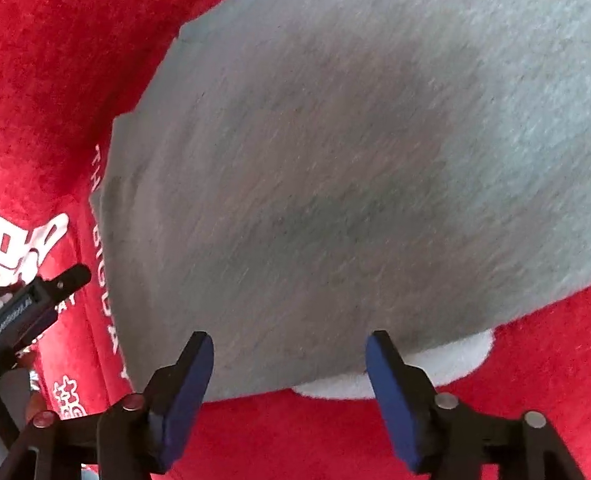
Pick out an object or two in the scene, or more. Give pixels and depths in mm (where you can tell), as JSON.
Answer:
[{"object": "red cloth", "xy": [60, 29], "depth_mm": 172}, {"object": "grey garment", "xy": [403, 150]}]

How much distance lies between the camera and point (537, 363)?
0.349ft

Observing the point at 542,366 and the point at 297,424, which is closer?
the point at 542,366

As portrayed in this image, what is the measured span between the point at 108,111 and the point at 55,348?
1.421 ft

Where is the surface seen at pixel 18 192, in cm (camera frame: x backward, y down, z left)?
(-32.1, -7.3, 38.1)

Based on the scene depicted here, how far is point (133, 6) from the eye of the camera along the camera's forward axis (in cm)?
19.1

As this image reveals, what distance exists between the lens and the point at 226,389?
0.19m

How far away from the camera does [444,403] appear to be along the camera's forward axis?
0.07 meters

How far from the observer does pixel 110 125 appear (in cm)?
32.2

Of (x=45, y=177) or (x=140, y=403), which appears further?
(x=45, y=177)

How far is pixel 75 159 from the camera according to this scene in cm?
33.0

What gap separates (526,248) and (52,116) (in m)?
0.40

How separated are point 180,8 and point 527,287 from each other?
12.68 inches

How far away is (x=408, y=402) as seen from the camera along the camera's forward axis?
2.89 inches

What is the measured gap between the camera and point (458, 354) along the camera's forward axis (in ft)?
0.41

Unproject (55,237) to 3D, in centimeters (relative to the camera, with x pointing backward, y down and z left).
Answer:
(-42.9, -0.9, 39.8)

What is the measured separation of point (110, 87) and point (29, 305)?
0.23m

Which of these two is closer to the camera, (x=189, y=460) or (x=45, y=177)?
(x=189, y=460)
